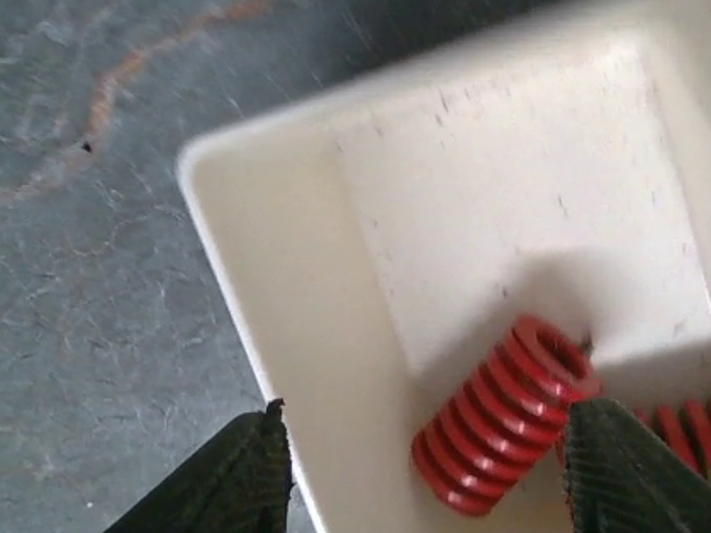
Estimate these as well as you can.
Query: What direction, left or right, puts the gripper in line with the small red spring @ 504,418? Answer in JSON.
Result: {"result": "right"}
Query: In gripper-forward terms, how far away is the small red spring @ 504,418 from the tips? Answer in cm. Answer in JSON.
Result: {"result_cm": 5.9}
